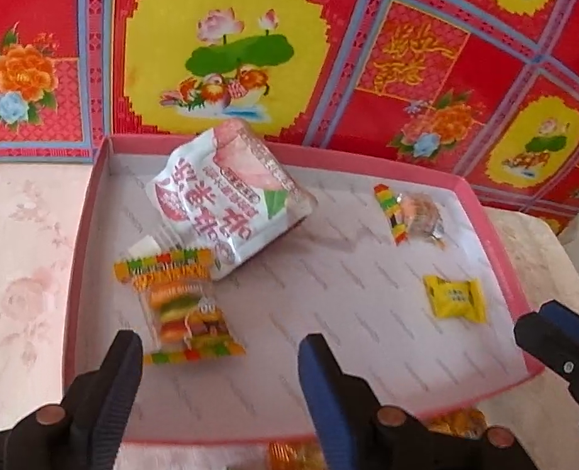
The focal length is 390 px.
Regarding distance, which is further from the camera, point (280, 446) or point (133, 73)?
point (133, 73)

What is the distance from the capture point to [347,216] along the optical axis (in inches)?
10.67

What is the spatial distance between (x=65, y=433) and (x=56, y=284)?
0.137 metres

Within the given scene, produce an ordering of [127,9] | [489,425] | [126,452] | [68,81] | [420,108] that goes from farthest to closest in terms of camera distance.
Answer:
[420,108], [489,425], [68,81], [127,9], [126,452]

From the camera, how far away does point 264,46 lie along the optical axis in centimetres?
19.9

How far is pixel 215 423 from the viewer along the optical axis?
16.1 cm

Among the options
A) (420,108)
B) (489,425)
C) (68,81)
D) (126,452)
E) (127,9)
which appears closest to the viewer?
(126,452)

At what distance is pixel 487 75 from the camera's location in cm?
23.7

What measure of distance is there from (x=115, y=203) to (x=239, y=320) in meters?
0.102

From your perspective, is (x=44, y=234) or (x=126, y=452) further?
(x=44, y=234)

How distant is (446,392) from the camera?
0.211m

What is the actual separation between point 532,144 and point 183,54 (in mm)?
306

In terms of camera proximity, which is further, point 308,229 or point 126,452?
point 308,229

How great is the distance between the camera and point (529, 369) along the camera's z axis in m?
0.219

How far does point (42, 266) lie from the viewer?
17.7 cm

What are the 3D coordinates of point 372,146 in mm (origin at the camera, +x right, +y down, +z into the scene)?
(63, -65, 279)

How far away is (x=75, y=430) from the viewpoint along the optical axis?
0.063 meters

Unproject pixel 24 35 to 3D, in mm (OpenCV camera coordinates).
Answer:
(-136, -110, 149)

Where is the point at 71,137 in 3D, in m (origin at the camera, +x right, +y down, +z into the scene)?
(-0.139, -0.065, 0.214)

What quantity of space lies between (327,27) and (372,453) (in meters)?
0.205

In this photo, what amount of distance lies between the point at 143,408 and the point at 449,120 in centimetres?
27.7

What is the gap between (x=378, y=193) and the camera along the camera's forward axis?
291 mm
